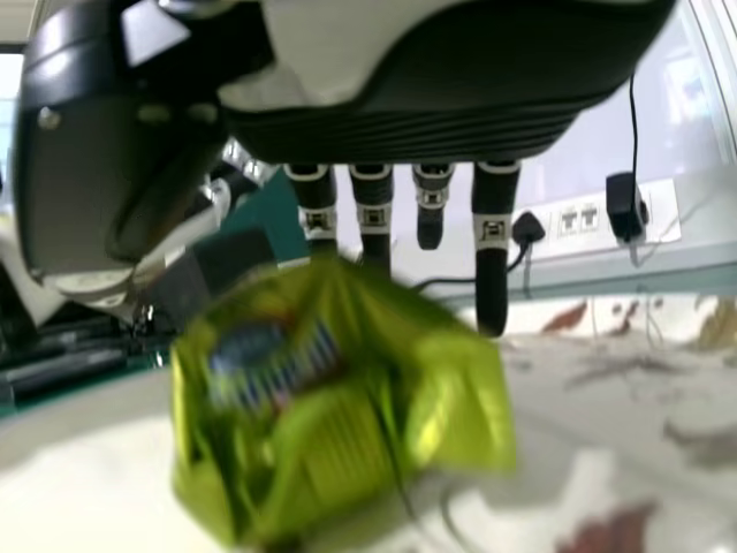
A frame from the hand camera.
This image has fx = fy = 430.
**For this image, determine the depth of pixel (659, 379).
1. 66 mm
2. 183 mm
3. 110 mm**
3. 110 mm

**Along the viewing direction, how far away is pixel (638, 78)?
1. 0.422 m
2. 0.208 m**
1. 0.422 m

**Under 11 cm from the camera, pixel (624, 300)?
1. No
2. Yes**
1. No

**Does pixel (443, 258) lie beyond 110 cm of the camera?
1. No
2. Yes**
1. No

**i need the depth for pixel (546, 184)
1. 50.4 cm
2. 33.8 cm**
1. 50.4 cm

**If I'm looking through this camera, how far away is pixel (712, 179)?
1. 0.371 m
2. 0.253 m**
1. 0.371 m

